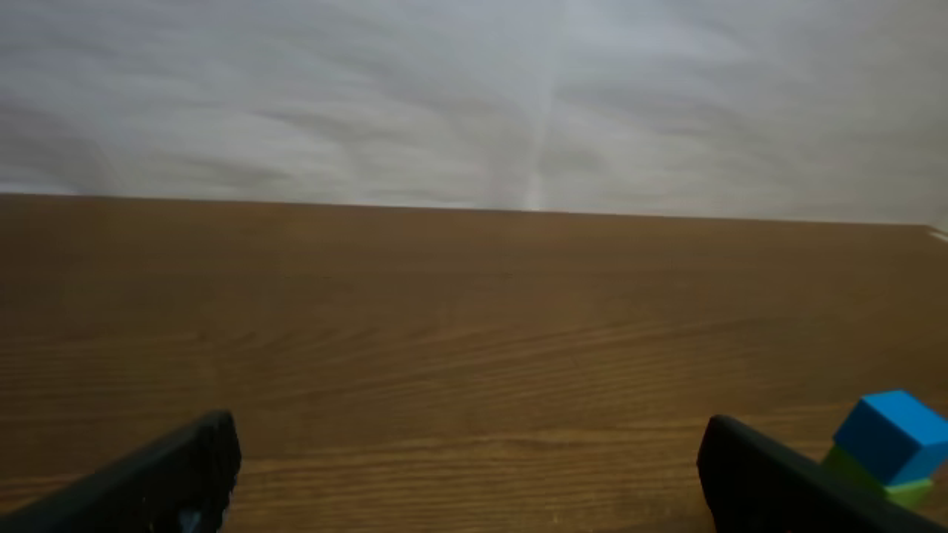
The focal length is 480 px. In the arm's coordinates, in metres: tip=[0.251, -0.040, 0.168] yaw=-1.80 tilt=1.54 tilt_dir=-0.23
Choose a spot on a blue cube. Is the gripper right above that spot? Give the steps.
Blue cube: pixel (893, 431)
Where the gripper would land: below the picture
Error right in the picture ≈ 0.198 m
Error up in the picture ≈ 0.088 m
Picture right, in the arm's axes = (cos(yaw), sin(yaw)) = (cos(-1.80), sin(-1.80)) = (-0.227, -0.974)
Picture up, in the arm's axes = (-sin(yaw), cos(yaw)) = (0.974, -0.227)
Move = error right × picture right + error up × picture up = 0.198 × (-0.227, -0.974) + 0.088 × (0.974, -0.227) = (0.041, -0.213) m
Target = tip + move = (0.251, -0.040) + (0.041, -0.213) = (0.292, -0.253) m
Distance to move = √(0.041² + (-0.213)²) = 0.217 m
Lined up (within 0.02 m)? 0.217 ≥ 0.02, so no
